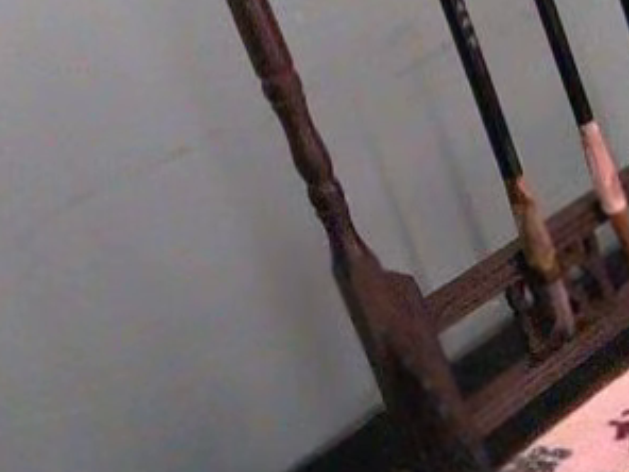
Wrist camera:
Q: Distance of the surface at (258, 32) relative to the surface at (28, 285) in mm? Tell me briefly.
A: They're about 181 millimeters apart.
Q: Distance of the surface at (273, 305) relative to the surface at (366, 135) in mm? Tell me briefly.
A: They're about 100 millimeters apart.
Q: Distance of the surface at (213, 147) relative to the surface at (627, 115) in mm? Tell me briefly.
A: They're about 256 millimeters apart.
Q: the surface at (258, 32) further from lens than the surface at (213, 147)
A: No.
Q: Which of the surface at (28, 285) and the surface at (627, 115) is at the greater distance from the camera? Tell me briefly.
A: It's the surface at (627, 115).
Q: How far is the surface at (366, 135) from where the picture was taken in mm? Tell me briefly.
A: The depth is 433 millimeters.
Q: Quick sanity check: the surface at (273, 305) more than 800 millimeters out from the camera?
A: No.
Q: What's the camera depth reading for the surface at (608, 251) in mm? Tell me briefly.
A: 361 millimeters.
